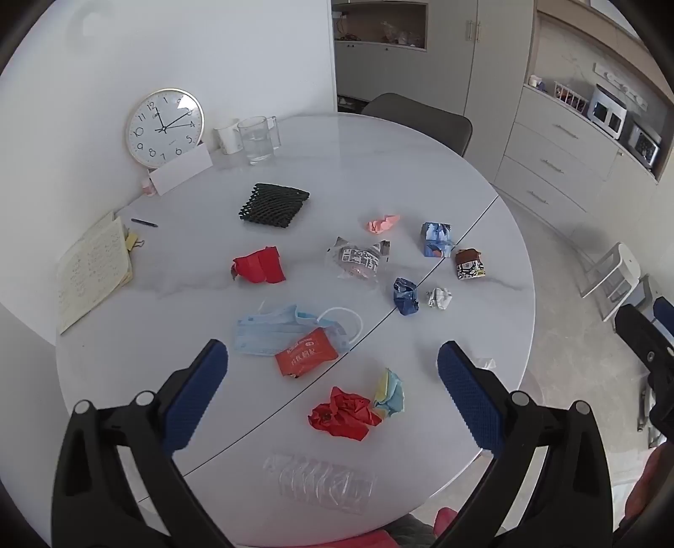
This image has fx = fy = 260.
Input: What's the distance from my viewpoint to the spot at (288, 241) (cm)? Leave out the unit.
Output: 48.1
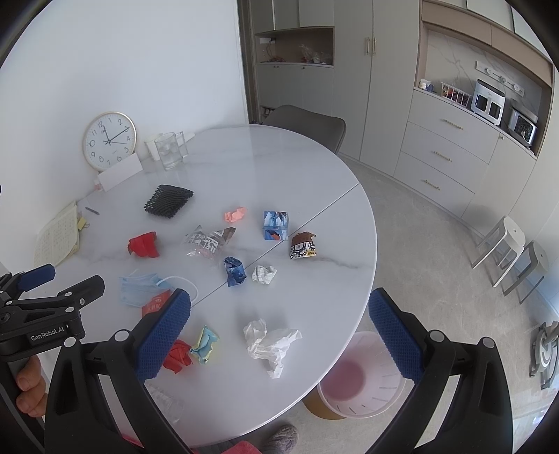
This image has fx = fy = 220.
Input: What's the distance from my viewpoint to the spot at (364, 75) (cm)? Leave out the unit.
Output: 141.9
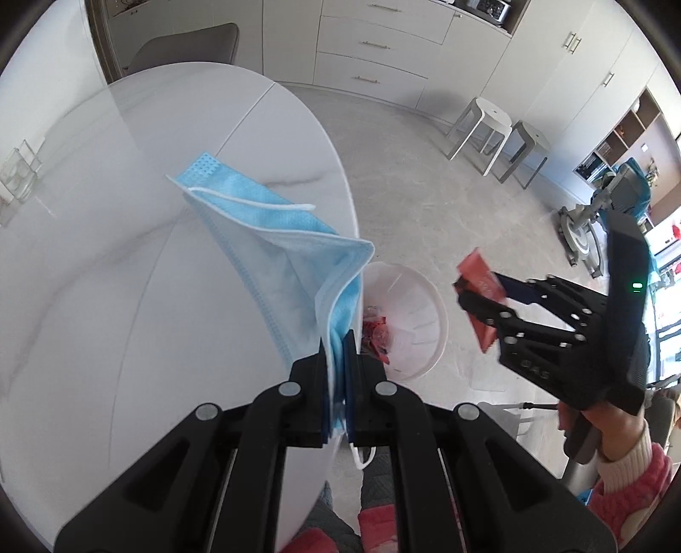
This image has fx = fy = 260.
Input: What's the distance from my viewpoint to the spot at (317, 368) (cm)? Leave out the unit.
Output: 9.1
